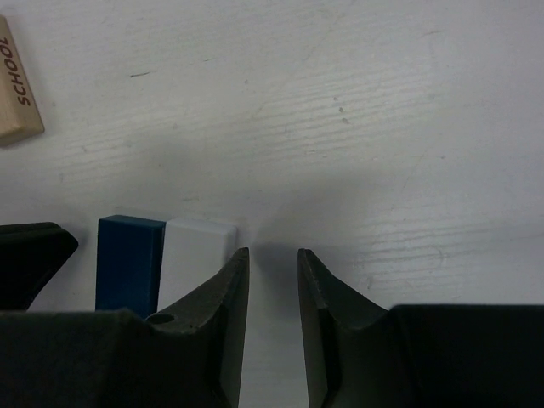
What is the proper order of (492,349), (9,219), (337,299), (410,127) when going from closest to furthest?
1. (492,349)
2. (337,299)
3. (410,127)
4. (9,219)

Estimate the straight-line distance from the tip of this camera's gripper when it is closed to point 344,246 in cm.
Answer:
3.1

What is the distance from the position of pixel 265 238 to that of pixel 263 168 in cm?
3.2

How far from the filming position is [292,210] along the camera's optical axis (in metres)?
0.150

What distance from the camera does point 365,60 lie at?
138 mm

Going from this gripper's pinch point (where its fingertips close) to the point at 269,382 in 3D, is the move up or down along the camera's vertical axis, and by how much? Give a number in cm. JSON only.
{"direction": "down", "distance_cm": 6.8}

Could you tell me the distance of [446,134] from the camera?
138mm

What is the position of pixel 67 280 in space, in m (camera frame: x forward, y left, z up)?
(0.172, 0.110, -0.037)

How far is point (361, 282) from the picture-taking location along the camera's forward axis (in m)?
0.150

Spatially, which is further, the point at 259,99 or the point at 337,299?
the point at 259,99

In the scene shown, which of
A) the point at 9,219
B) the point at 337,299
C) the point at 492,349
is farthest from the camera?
the point at 9,219

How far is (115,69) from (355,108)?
111 mm

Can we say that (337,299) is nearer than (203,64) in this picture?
Yes

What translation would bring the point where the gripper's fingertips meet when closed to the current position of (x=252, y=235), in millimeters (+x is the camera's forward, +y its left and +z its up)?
(5, 11, 6)

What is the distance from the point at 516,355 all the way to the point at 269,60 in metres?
0.138

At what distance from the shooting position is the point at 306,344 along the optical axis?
0.106 meters

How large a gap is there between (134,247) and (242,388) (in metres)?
0.088

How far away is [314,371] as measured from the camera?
0.086 m

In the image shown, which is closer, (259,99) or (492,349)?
(492,349)

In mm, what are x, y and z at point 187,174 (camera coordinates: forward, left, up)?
(155, 42, 16)

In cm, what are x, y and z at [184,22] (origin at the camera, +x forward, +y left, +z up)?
(14.5, 4.1, 8.2)

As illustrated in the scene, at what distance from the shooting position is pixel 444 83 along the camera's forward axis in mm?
135

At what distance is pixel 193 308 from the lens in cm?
8.0

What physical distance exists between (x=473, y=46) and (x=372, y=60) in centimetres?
4.0

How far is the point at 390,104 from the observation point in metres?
0.139

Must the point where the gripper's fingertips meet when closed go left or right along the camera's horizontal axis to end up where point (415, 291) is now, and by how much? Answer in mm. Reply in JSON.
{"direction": "right", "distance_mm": 62}
